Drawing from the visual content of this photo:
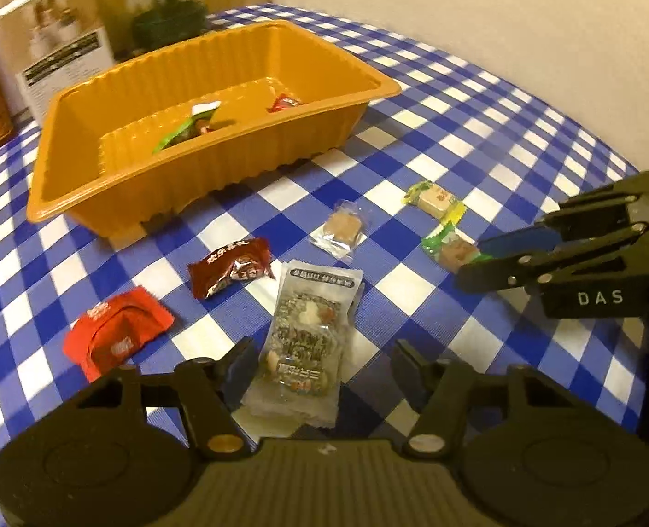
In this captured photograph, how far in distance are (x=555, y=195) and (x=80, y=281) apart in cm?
40.9

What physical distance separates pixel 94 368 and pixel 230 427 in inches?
5.18

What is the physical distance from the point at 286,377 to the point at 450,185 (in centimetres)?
20.2

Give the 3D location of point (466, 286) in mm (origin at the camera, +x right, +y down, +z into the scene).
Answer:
(85, 14, 193)

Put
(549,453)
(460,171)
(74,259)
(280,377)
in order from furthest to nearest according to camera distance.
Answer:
1. (460,171)
2. (74,259)
3. (280,377)
4. (549,453)

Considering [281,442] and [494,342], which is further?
[494,342]

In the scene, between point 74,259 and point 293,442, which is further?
point 74,259

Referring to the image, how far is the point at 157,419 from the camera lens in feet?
0.50

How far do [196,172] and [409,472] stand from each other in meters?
0.22

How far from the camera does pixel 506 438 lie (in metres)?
0.06

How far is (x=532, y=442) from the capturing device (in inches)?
2.10

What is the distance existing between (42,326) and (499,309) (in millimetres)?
310

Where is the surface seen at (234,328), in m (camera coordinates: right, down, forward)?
(-0.052, 0.037, 0.190)

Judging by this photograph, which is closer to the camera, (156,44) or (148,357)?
(148,357)

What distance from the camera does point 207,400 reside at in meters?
0.07

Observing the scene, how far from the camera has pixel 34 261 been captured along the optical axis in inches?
8.02

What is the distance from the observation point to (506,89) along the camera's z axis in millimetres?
398

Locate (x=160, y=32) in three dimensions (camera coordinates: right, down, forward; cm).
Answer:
(-25.1, -35.1, 39.1)

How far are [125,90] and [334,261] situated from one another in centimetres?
28.7

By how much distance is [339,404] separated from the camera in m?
0.17

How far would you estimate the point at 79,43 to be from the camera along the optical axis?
0.28 meters

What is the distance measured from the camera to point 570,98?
1.179 feet

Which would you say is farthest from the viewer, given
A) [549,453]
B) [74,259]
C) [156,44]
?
[156,44]
